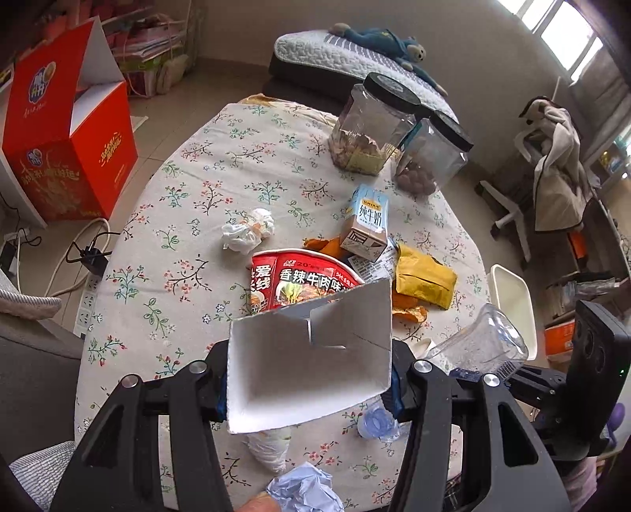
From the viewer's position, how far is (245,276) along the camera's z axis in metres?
0.261

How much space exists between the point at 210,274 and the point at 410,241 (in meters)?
0.299

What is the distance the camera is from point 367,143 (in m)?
0.347

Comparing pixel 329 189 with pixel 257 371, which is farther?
pixel 329 189

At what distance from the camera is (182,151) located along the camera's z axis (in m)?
0.316

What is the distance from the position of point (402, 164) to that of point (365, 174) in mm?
76

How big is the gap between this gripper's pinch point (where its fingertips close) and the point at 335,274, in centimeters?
11.9

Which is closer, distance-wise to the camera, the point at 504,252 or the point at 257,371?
the point at 257,371

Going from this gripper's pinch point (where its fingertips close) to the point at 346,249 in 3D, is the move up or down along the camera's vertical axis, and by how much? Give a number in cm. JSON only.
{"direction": "up", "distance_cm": 4.8}

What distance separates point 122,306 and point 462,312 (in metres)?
0.476

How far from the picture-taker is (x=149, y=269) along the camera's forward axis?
0.225m

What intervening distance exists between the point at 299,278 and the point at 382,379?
16.2 centimetres

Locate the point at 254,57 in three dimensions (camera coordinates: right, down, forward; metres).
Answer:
(-0.286, -1.029, 0.881)

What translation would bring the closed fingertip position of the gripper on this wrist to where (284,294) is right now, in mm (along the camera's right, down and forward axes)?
(-24, -5, 86)

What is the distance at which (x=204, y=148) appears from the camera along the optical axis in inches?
12.89

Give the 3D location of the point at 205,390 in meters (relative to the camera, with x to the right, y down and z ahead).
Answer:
(-0.035, 0.043, 0.067)

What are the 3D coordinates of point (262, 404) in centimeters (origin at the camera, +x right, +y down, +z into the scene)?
(-1.6, 5.0, 7.2)

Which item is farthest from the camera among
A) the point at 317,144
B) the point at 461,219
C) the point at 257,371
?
the point at 461,219

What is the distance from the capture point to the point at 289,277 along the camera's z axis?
0.231 metres

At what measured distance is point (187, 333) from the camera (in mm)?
214

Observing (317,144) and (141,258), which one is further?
(317,144)

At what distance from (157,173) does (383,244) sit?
323 mm

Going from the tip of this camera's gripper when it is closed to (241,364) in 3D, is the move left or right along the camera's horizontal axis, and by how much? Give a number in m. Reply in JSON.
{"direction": "left", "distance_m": 0.023}

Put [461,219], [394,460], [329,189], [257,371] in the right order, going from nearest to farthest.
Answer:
[257,371], [394,460], [329,189], [461,219]

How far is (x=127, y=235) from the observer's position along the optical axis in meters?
0.232

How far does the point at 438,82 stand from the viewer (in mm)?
846

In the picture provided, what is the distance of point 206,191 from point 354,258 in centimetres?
21.2
